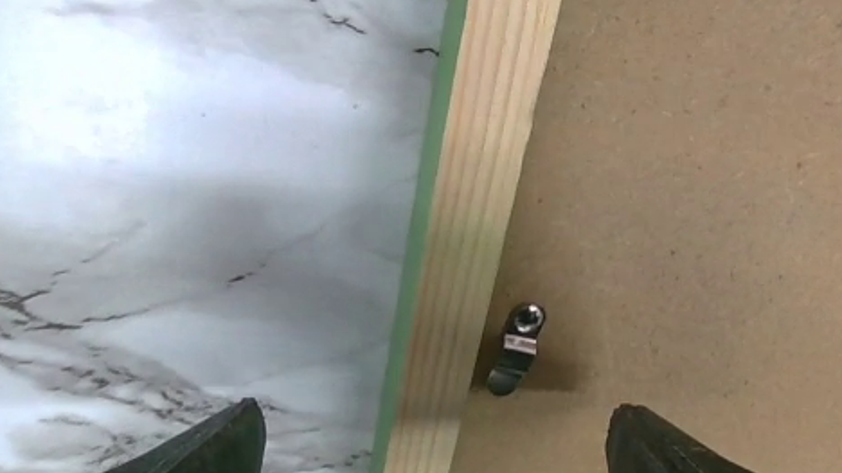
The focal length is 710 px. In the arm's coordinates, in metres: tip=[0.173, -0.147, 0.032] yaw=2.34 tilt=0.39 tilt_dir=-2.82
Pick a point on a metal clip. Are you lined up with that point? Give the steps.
Metal clip: pixel (526, 321)
Going straight down, the gripper lands at: (433, 399)
Gap right in the picture ≈ 0.023 m
Gap up in the picture ≈ 0.012 m
Picture right, in the arm's axes = (cos(yaw), sin(yaw)) = (cos(2.34), sin(2.34)) = (-0.696, 0.718)
Picture up, in the arm's axes = (-sin(yaw), cos(yaw)) = (-0.718, -0.696)
Move = gap right × picture right + gap up × picture up = 0.023 × (-0.696, 0.718) + 0.012 × (-0.718, -0.696) = (-0.025, 0.008) m
Target = tip + move = (0.173, -0.147) + (-0.025, 0.008) = (0.148, -0.139) m
Distance to move = √((-0.025)² + 0.008²) = 0.026 m
Lined up (within 0.02 m)? 0.026 ≥ 0.02, so no
